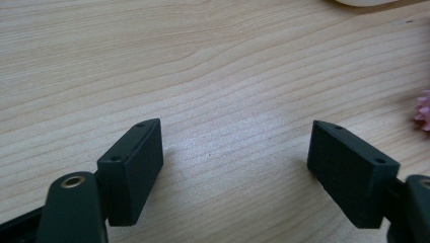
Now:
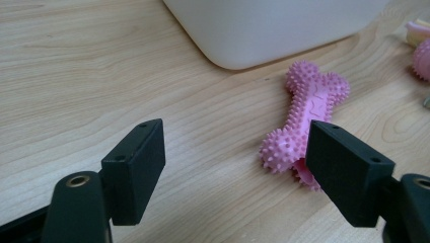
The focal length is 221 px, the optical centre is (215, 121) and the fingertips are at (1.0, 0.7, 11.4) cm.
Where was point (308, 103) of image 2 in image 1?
out of view
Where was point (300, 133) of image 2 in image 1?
out of view
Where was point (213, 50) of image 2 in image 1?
out of view
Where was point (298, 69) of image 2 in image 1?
out of view
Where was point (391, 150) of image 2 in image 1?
out of view
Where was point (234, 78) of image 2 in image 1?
[361, 19]
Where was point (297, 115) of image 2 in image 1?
out of view
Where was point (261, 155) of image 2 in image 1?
[418, 116]
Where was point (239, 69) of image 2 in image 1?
[370, 6]
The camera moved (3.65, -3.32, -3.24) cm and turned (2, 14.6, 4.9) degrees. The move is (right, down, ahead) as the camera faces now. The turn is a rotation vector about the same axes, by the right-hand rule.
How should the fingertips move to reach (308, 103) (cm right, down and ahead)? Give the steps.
In image 1: out of view, so can't triangulate
Estimated depth ~ 17.4 cm
Right of the camera = (x - centre x) * depth / focal length = (308 - 215) * 17.4 / 221 = 7.3 cm
Down from the camera = (y - centre y) * depth / focal length = (103 - 121) * 17.4 / 221 = -1.4 cm
Offset = (right, down, depth) - fingertips = (7.3, -1.4, 17.4) - (1.0, 0.7, 11.4) = (6.3, -2.1, 6.0) cm
Would the fingertips close on that exact spot? no
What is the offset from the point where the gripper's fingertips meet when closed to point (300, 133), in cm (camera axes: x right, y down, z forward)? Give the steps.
In image 1: out of view, so can't triangulate
Estimated depth ~ 15.9 cm
Right of the camera = (x - centre x) * depth / focal length = (300 - 215) * 15.9 / 221 = 6.1 cm
Down from the camera = (y - centre y) * depth / focal length = (133 - 121) * 15.9 / 221 = 0.9 cm
Offset = (right, down, depth) - fingertips = (6.1, 0.9, 15.9) - (1.0, 0.7, 11.4) = (5.1, 0.2, 4.5) cm
Would the fingertips close on that exact spot? no
